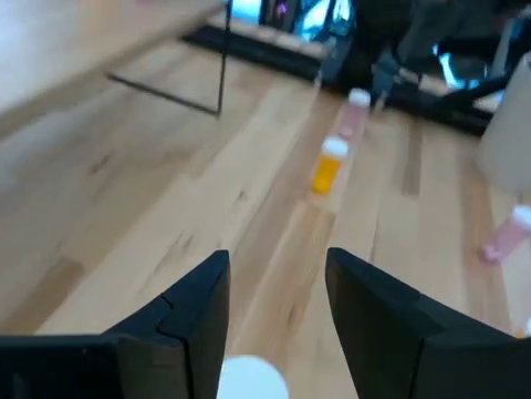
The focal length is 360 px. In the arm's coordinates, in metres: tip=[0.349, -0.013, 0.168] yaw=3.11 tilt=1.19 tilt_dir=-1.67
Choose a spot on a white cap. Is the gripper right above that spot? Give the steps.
White cap: pixel (252, 378)
Where the gripper would land: below the image
Gap right in the image ≈ 0.014 m
Gap up in the image ≈ 0.010 m
Image right, in the arm's axes = (cos(yaw), sin(yaw)) = (cos(3.11), sin(3.11)) = (-1.000, 0.032)
Image up, in the arm's axes = (-sin(yaw), cos(yaw)) = (-0.032, -1.000)
Move = gap right × image right + gap up × image up = 0.014 × (-1.000, 0.032) + 0.010 × (-0.032, -1.000) = (-0.014, -0.010) m
Target = tip + move = (0.349, -0.013) + (-0.014, -0.010) = (0.335, -0.023) m
Length of the move = √((-0.014)² + (-0.010)²) = 0.017 m
Lined up (within 0.02 m)? 0.017 < 0.02, so yes
